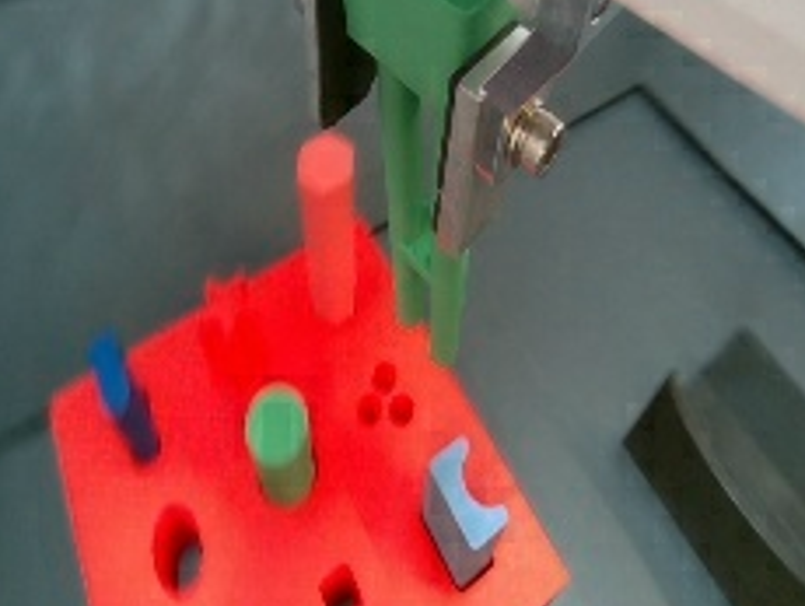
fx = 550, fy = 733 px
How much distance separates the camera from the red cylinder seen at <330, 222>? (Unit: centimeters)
roughly 31.1 centimeters
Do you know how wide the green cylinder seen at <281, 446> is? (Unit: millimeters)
roughly 30 millimeters
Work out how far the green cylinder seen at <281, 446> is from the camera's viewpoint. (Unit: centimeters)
roughly 28.1 centimeters
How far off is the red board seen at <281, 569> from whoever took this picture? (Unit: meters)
roughly 0.301 meters
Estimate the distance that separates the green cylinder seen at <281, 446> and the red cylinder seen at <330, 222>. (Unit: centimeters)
roughly 9.6 centimeters
